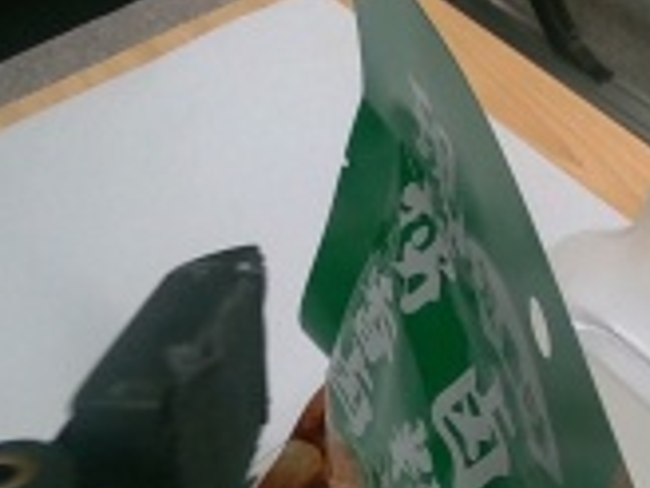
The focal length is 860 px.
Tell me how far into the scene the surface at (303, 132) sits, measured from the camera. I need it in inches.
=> 17.6 in
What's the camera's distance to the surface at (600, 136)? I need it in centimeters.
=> 45.1 cm
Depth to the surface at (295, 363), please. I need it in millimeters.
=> 361 mm
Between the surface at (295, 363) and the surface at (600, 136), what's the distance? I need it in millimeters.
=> 212 mm
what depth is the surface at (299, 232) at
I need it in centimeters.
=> 40.5 cm
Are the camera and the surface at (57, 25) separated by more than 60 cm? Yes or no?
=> yes
